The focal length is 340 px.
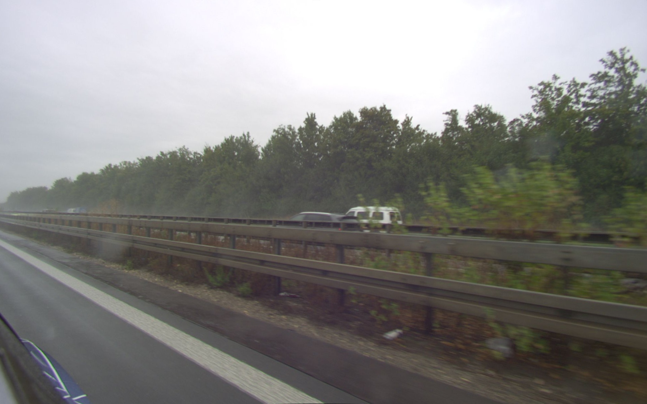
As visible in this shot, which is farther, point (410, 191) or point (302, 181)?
point (302, 181)

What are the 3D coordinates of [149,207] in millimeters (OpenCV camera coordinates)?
(-34047, 1255, 67757)

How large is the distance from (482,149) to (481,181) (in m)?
3.94

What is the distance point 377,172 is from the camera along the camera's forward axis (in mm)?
37306

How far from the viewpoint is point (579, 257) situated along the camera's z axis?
2.92 meters

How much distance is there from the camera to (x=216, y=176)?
53957 millimetres

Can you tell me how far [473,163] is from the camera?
2723 centimetres

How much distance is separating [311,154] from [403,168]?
44.4 ft

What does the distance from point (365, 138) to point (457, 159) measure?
10.1 meters

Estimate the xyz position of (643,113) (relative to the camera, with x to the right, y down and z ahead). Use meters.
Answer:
(21.79, -5.68, 22.53)

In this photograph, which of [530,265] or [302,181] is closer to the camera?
[530,265]

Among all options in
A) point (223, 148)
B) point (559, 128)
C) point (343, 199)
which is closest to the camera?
point (559, 128)

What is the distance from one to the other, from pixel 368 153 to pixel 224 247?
2758cm

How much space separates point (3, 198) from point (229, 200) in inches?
1760

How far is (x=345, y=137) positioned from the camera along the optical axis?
39.3 metres

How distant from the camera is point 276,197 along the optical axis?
43.6 metres

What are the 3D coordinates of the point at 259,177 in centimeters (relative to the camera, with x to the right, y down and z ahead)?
(-793, -302, 4508)

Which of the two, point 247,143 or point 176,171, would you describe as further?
point 176,171

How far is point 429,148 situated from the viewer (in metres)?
31.0

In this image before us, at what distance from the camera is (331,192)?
38.0 meters

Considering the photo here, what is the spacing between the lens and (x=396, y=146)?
129 ft

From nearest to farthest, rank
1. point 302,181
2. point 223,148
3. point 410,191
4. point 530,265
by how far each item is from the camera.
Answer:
point 530,265, point 410,191, point 302,181, point 223,148

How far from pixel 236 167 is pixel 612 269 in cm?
5734
